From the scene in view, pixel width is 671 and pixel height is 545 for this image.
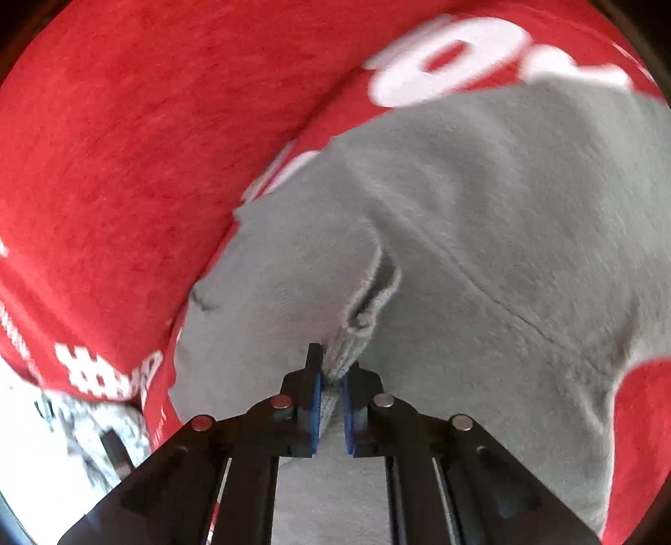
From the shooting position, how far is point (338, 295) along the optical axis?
0.15m

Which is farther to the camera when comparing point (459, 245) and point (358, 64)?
point (358, 64)

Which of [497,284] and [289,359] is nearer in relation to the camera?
[497,284]

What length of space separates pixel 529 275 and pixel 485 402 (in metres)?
0.06

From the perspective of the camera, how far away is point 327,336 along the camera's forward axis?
0.15 m

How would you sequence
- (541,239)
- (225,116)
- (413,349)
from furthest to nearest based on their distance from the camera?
(225,116)
(413,349)
(541,239)

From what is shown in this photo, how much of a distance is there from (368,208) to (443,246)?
4.9 centimetres

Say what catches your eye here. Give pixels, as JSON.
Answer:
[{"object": "pale patterned cloth", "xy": [84, 428]}, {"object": "grey fabric", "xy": [357, 331]}, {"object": "red cover", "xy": [126, 147]}]

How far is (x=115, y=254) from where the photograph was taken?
0.730 feet

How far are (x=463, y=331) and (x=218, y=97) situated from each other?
23.6cm

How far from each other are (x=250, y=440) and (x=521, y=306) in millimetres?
113

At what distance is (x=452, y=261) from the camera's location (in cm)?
11.0

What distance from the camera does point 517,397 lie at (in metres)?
0.08

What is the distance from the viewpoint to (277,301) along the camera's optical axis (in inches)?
6.99

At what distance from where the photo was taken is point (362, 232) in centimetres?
14.2

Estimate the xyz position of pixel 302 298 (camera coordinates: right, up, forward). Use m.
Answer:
(-0.017, -0.010, 0.164)

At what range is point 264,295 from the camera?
187 mm

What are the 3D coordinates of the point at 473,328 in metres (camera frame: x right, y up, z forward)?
(0.064, -0.020, 0.101)
